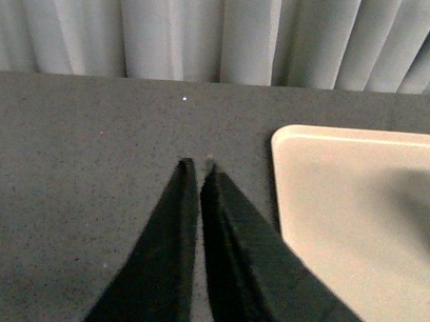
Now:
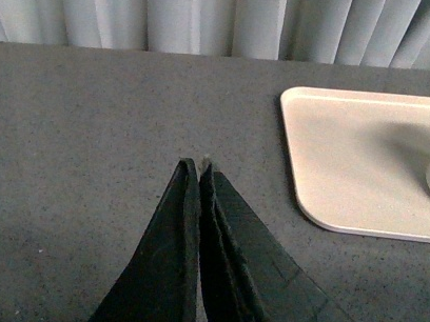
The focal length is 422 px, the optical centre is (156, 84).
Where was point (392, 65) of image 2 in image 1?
[400, 90]
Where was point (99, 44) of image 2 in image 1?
[70, 71]
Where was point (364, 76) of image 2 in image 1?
[368, 104]
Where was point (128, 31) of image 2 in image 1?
[102, 54]
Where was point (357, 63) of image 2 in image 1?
[361, 89]
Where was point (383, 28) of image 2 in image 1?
[391, 52]
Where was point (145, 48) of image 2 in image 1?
[123, 76]
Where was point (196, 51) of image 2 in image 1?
[179, 75]
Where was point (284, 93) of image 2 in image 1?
[276, 132]
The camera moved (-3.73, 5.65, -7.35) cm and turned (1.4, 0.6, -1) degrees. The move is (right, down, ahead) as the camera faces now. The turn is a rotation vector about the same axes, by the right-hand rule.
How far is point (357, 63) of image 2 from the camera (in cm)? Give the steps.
In image 1: (361, 89)
Lens distortion: small
Without the rotation = (361, 89) rotated by (-1.4, -0.6, 1) degrees = (355, 103)
Disparity in y = 103 - 63 = 40 px
Pixels from centre = 103 - 84 = 19 px
Depth = (focal length * move down - pixels from centre * move ahead) / disparity = (422 * 5.65 - 19 * (-7.35)) / 40 = (2384.3 - (-139.65)) / 40 = 2523.95 / 40 = 63.1 cm
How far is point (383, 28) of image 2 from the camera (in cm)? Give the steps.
In image 1: (391, 52)
Lens distortion: small
Without the rotation = (391, 52) rotated by (-1.4, -0.6, 1) degrees = (385, 67)
Disparity in y = 67 - 28 = 39 px
Pixels from centre = 67 - 84 = -17 px
Depth = (focal length * move down - pixels from centre * move ahead) / disparity = (422 * 5.65 - (-17) * (-7.35)) / 39 = (2384.3 - 124.95) / 39 = 2259.35 / 39 = 57.9 cm
